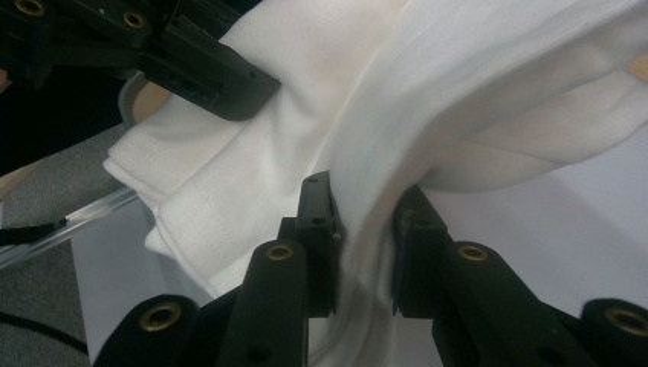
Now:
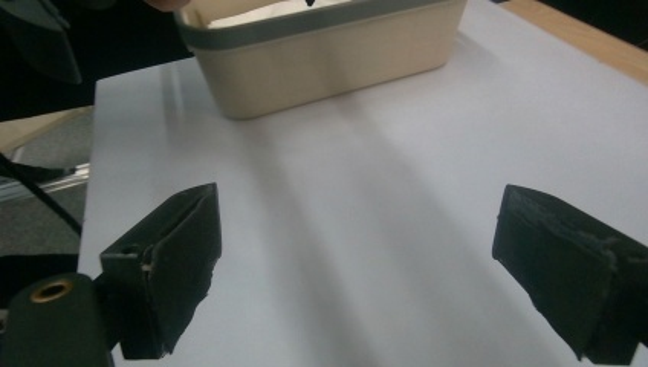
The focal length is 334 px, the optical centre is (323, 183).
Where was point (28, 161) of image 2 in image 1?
[12, 219]
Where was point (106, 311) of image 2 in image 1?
on the gripper
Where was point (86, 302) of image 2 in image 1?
on the gripper
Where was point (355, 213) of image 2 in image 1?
out of view
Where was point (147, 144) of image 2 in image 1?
hidden
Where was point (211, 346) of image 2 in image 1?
out of view
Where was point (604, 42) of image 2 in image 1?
out of view
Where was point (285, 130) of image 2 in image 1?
hidden
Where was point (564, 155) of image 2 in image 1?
out of view
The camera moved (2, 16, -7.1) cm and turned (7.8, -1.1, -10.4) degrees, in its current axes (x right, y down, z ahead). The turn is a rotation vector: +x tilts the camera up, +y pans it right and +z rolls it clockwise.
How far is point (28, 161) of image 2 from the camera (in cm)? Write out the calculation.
Match in image 1: (12, 219)
Lens distortion: small
With the camera's turn undone = (12, 219) rotated by (-7.8, 1.1, 10.4) degrees = (15, 208)
Parallax in y = 208 − 161 = 47 px
Pixels from centre = 208 − 183 = 25 px
Depth = (focal length × move down − pixels from centre × move ahead) / parallax = (334 × 16 − 25 × (-7.1)) / 47 = (5344 − (-177.5)) / 47 = 5521.5 / 47 = 117.5 cm
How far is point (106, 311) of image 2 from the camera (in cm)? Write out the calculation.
Match in image 1: it moves with the camera, so can't triangulate
Estimated depth ≈ 6.3 cm
